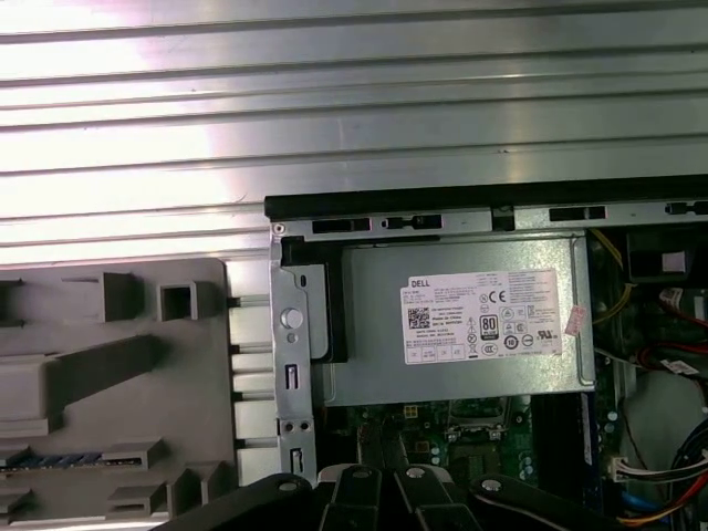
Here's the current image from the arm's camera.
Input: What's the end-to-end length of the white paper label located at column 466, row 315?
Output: 7.6 cm.
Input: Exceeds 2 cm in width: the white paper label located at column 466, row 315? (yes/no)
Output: Yes.
